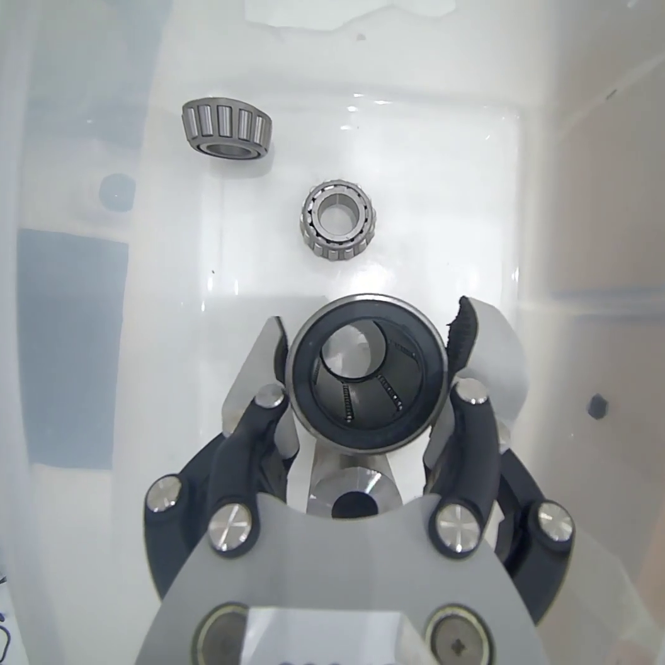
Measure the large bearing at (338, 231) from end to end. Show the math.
Actual span ≈ 3.7 cm
Opposite edges: (338, 180), (338, 259)
Span in pixels = 259 − 180 = 79 px
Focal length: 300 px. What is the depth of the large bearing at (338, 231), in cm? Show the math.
Distance = focal length × actual span ÷ span in pixels = 300 × 3.7 ÷ 79 = 14.1 cm
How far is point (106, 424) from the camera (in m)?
0.154
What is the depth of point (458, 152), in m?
0.158
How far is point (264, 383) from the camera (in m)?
0.093
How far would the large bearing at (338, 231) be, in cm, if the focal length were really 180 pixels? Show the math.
Distance = focal length × actual span ÷ span in pixels = 180 × 3.7 ÷ 79 = 8.4 cm
